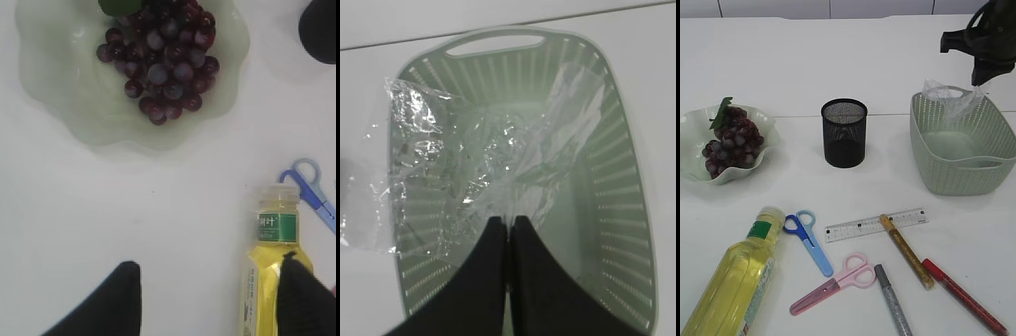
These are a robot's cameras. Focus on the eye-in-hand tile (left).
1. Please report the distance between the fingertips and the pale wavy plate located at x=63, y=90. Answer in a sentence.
The Euclidean distance from the gripper fingertips to the pale wavy plate located at x=63, y=90 is 33.5 cm.
